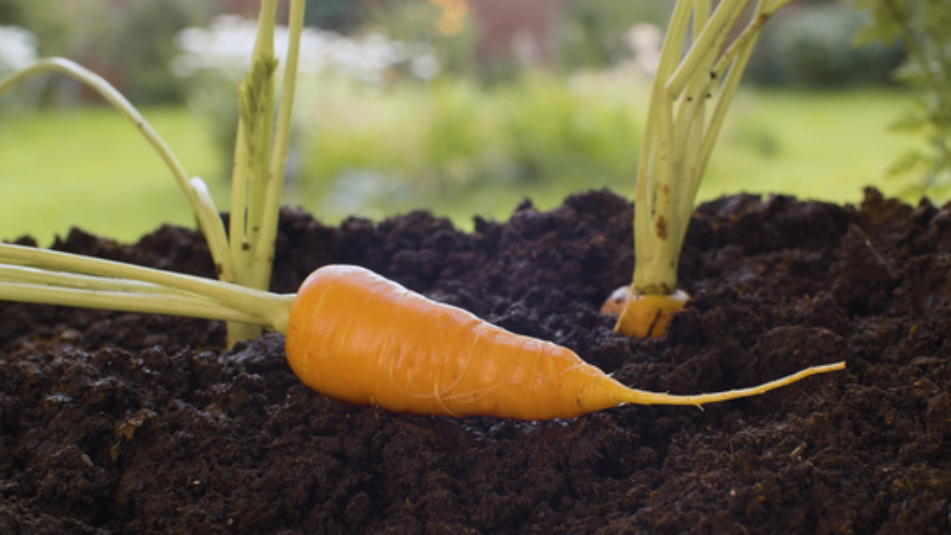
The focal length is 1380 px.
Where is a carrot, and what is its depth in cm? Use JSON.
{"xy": [446, 357], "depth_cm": 49.9}
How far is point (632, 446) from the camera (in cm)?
49.2
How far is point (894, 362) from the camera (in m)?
0.509
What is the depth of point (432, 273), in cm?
57.7
